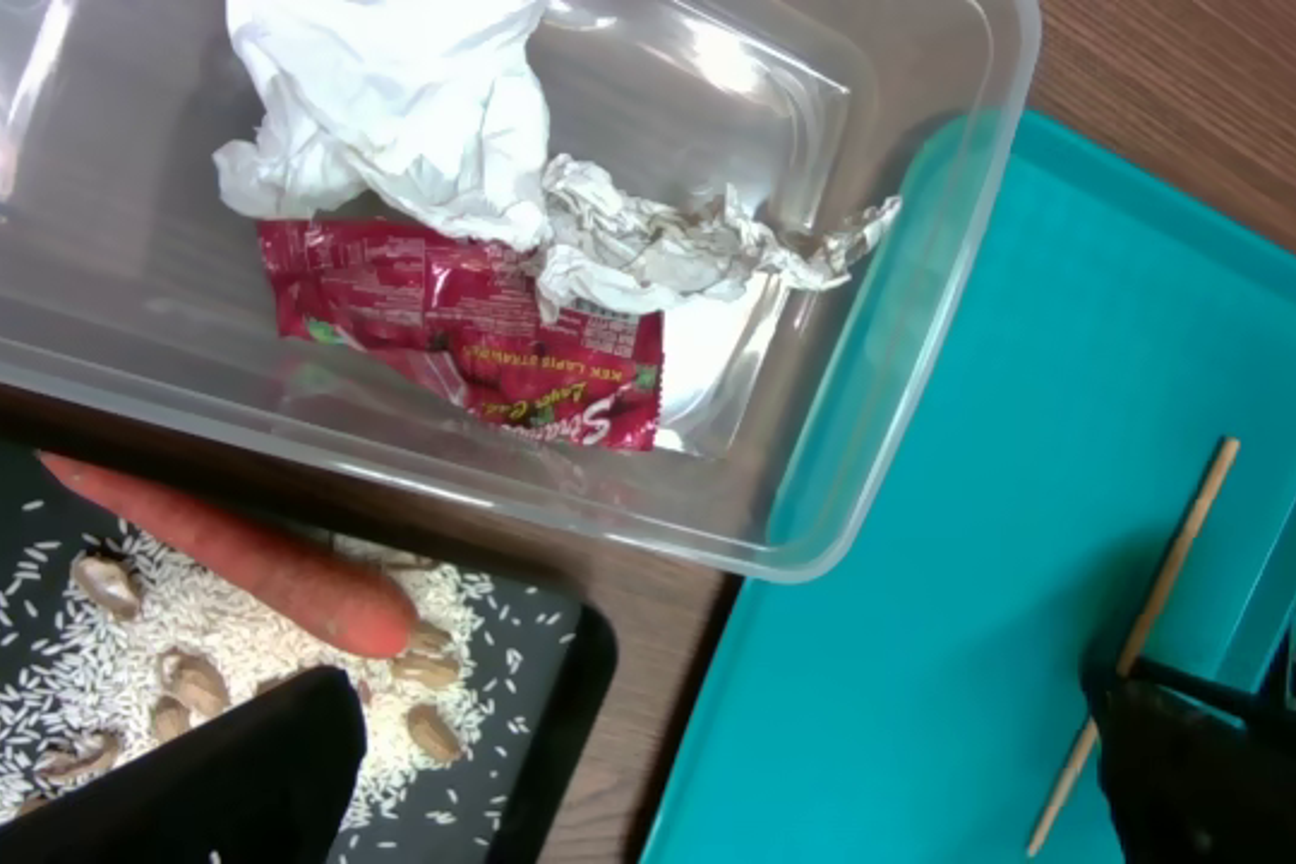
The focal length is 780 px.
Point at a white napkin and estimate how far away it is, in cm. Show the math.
Pixel: (397, 97)
Endpoints: (262, 126), (548, 126)
Span in pixels = 548 - 262 = 286 px
Actual span ~ 8.3 cm
Distance from the camera = focal length * actual span / span in pixels = 780 * 8.3 / 286 = 22.6 cm
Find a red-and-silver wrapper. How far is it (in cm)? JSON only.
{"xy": [483, 361], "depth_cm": 26.9}
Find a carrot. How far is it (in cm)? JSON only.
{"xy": [250, 565], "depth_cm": 26.1}
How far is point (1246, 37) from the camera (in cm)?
35.5
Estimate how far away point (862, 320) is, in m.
0.320
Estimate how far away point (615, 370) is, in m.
0.270
